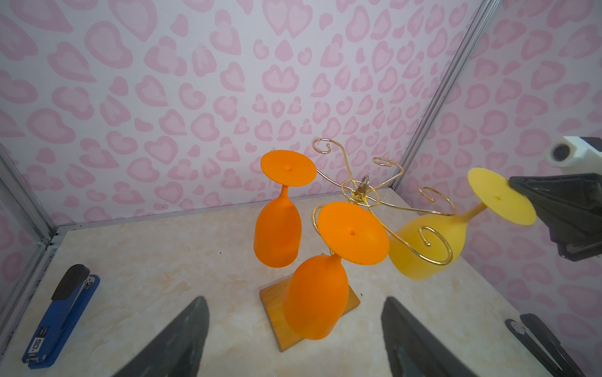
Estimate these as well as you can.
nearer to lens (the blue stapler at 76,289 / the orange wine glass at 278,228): The orange wine glass.
